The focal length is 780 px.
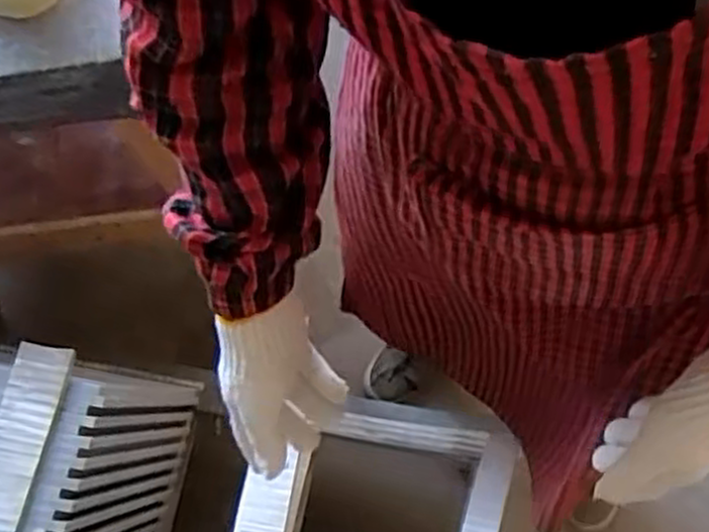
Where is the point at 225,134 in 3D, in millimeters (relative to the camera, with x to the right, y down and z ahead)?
(-65, -65, 423)

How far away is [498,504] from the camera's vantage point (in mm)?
769

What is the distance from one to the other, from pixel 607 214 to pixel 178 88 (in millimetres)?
224

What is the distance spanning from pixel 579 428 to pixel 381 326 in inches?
11.80

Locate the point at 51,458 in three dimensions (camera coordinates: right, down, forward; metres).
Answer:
(-0.298, 0.195, 0.778)

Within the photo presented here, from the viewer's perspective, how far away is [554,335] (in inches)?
24.31

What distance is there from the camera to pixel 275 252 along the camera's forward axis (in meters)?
0.48

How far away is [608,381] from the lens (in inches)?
24.75

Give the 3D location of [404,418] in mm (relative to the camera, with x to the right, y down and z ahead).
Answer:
(69, 206, 1021)

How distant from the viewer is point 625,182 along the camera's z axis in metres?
0.39

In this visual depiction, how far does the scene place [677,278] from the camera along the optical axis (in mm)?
477

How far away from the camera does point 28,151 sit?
1.09 metres

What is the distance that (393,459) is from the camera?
1.10m

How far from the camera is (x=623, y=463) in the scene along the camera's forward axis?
19.98 inches
